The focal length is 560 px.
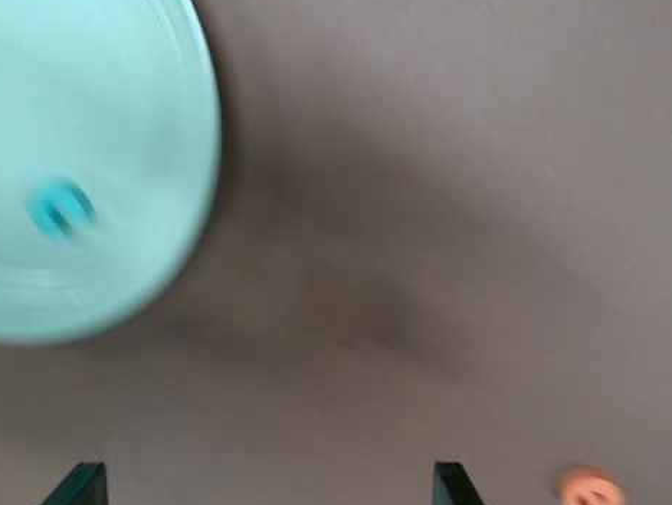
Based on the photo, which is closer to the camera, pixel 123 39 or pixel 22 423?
pixel 123 39

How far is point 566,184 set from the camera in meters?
0.23

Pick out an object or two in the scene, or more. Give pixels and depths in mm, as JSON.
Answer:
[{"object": "green plate", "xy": [174, 85], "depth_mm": 216}]

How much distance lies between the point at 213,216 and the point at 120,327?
2.96 inches

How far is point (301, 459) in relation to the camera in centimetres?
28.2

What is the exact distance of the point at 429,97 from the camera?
0.22m

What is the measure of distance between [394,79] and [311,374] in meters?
0.14

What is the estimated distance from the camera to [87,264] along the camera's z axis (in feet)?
0.79

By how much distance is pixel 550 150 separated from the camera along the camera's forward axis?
0.23m

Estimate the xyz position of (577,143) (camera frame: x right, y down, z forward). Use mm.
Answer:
(95, -43, 225)

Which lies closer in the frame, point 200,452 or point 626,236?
point 626,236

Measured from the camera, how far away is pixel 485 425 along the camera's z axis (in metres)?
0.27

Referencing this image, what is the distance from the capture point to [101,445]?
11.25 inches

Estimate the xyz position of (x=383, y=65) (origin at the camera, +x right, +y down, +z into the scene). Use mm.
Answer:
(18, -72, 219)

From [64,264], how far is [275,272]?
3.76 inches

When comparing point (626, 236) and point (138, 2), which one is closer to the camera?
point (138, 2)

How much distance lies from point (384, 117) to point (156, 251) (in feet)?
0.36

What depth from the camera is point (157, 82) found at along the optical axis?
218 mm
